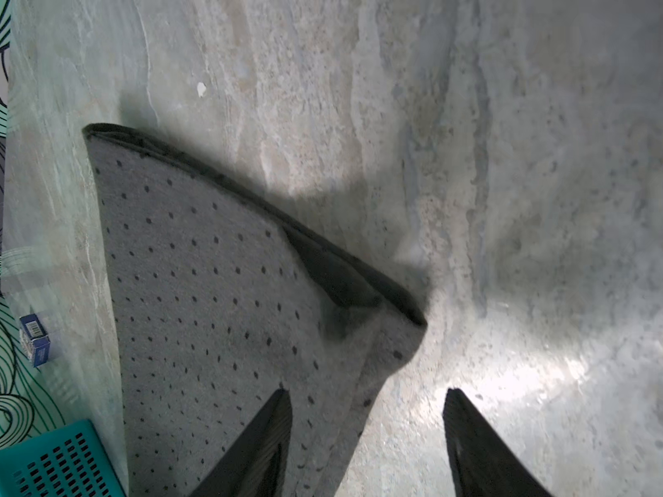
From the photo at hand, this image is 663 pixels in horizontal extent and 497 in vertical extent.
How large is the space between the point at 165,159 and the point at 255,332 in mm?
119

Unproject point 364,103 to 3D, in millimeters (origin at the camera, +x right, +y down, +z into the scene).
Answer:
(15, -60, 123)

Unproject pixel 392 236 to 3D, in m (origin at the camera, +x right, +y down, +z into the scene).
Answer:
(0.029, -0.005, 0.128)

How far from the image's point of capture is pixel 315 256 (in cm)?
14.6

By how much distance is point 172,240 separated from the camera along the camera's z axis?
0.208 m

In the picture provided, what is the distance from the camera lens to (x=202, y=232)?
188 millimetres

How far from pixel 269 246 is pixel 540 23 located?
0.143 meters

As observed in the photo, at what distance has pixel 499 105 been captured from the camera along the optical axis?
3.75 inches

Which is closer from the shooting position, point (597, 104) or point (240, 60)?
point (597, 104)

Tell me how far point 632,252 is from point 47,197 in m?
0.501

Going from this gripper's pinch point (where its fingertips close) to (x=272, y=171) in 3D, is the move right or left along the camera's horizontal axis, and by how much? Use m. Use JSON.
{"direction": "left", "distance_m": 0.042}

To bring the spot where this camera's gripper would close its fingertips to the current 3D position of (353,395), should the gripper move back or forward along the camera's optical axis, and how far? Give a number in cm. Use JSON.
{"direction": "forward", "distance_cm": 5.0}

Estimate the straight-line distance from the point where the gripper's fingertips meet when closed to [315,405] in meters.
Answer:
0.079

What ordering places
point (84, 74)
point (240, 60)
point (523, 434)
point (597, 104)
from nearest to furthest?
1. point (597, 104)
2. point (523, 434)
3. point (240, 60)
4. point (84, 74)

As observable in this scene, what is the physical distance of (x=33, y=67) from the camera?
296 millimetres

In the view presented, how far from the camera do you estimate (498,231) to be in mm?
103

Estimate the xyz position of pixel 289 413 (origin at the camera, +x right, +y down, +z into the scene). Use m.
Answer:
(-0.014, 0.054, 0.099)

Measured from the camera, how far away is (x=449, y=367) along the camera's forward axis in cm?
12.6

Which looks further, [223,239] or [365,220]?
[223,239]

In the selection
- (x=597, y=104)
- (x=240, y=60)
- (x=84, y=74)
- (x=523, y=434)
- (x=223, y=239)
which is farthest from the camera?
(x=84, y=74)

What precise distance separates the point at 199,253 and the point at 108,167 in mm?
99

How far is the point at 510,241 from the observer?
0.333 ft

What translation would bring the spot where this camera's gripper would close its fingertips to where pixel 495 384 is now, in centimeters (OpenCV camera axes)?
(6.2, 0.5, 2.1)

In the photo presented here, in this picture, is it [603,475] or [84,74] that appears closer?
[603,475]

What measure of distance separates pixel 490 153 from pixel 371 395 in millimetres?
123

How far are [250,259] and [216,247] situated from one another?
2.9 centimetres

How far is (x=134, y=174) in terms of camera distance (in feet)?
0.686
